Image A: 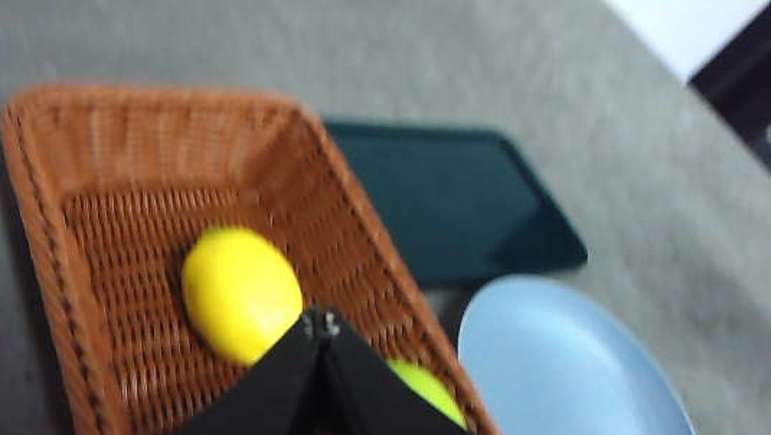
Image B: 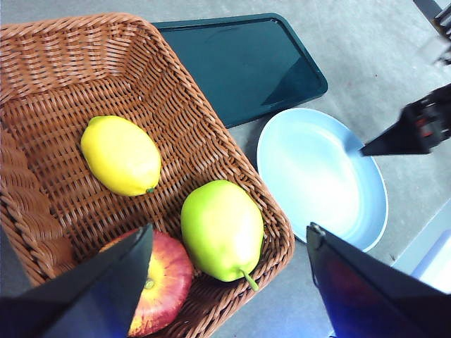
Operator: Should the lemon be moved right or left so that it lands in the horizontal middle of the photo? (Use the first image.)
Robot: right
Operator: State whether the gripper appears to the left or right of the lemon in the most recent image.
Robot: right
